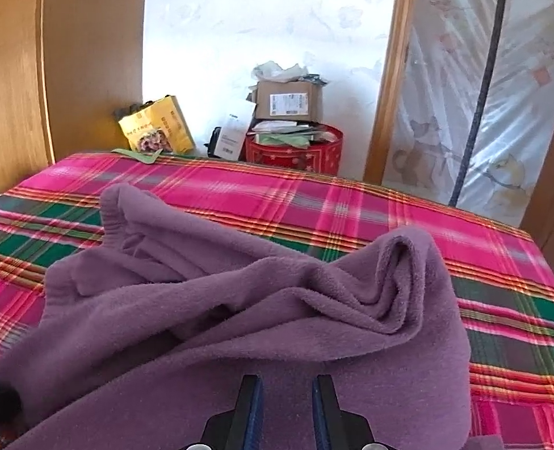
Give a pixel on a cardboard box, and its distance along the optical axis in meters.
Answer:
[290, 100], 1.128 meters

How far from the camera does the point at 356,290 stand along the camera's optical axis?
133 mm

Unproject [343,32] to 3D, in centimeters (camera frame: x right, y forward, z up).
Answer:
(21.8, 109.0, 69.0)

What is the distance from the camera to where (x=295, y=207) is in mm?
391

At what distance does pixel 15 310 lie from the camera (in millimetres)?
220

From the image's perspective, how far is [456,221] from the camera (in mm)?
409

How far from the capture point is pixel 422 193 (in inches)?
61.17

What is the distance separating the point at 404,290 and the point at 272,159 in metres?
0.99

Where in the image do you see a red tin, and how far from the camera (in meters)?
[296,151], 1.056 meters

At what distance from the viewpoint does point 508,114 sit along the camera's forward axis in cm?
127.2

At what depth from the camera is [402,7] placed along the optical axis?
0.98 metres

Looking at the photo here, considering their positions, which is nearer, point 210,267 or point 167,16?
point 210,267

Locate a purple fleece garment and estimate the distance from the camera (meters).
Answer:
(236, 313), 0.137 meters

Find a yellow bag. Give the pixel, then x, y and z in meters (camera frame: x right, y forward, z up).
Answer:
(156, 129), at (-0.449, 1.246, 0.377)

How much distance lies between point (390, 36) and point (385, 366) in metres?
1.23

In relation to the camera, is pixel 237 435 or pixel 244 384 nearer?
pixel 237 435

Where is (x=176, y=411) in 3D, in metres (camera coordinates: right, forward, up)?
(-0.040, 0.118, -0.071)

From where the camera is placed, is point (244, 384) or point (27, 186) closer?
point (244, 384)

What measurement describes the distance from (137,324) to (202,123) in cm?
133.3

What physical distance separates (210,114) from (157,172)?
0.95m

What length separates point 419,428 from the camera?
11.2 cm
